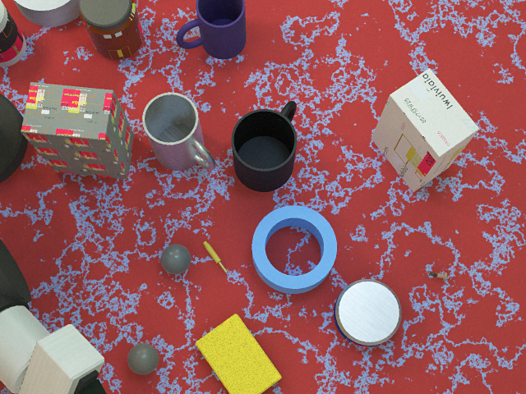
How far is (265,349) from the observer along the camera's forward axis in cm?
101.6

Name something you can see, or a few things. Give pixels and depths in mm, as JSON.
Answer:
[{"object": "can", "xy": [367, 313], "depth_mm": 993}]

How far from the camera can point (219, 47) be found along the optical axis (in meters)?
1.082

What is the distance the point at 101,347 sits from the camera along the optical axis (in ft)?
3.331

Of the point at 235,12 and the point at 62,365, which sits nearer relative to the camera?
the point at 62,365

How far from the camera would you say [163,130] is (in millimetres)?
1088

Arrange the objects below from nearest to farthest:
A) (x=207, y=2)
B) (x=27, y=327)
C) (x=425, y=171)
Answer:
1. (x=27, y=327)
2. (x=425, y=171)
3. (x=207, y=2)

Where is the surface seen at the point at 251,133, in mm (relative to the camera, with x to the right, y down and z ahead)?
(-16, -87, 1063)

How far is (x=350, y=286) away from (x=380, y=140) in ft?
0.676

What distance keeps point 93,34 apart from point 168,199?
24.3 cm

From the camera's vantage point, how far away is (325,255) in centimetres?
99.9

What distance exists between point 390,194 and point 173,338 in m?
0.351

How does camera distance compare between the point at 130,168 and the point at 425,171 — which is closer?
the point at 425,171

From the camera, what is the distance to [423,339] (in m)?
1.020

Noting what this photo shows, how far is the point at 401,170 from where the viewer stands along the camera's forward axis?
3.472 feet

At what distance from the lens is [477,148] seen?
1087 mm

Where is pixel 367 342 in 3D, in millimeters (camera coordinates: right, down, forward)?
(132, 184, 985)

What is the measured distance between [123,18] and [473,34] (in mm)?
501
